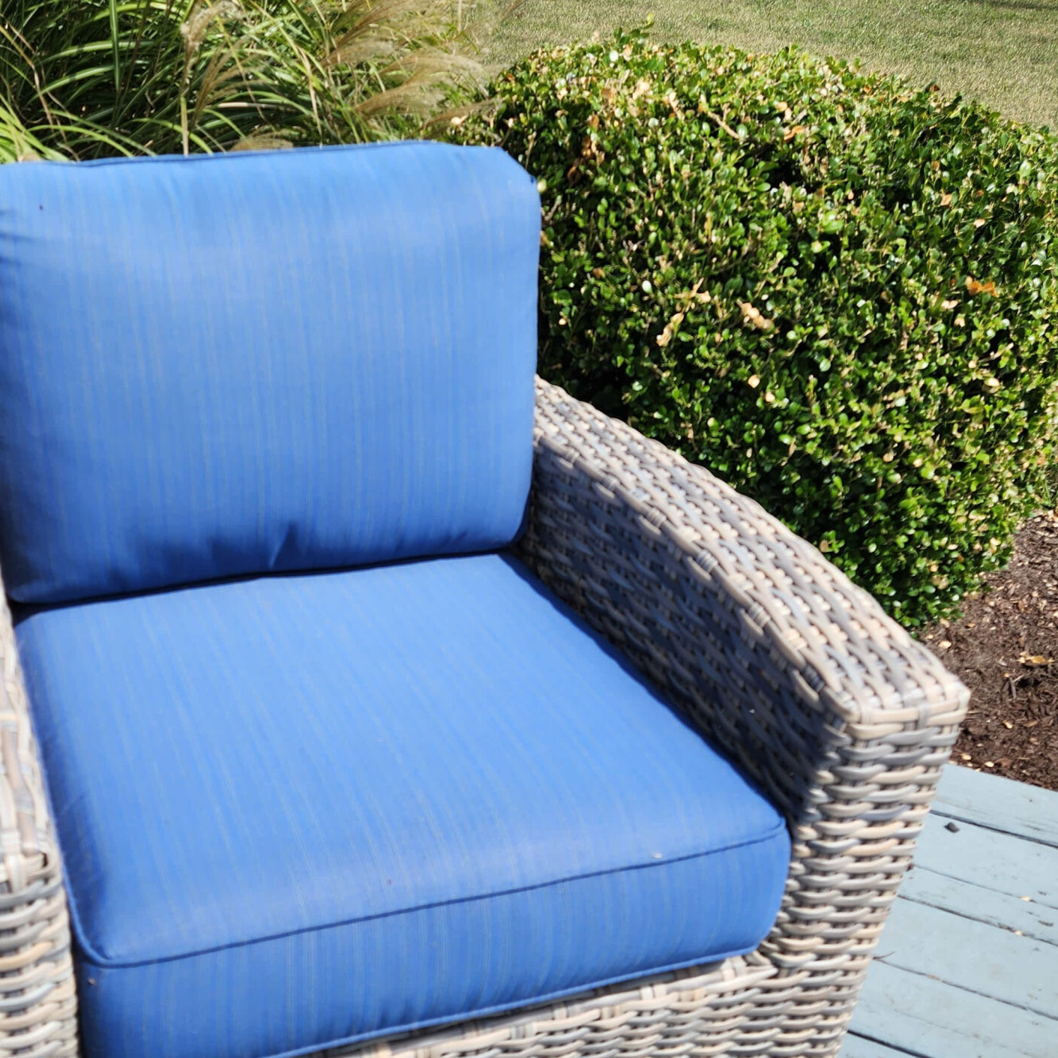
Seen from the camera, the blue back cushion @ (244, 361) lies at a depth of 173 centimetres.
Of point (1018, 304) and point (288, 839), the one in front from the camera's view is point (288, 839).
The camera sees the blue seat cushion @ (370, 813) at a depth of 150 centimetres.
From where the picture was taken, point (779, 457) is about 233 centimetres away.
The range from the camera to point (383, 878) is 146 centimetres.
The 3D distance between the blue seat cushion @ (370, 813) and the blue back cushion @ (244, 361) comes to 51 centimetres.
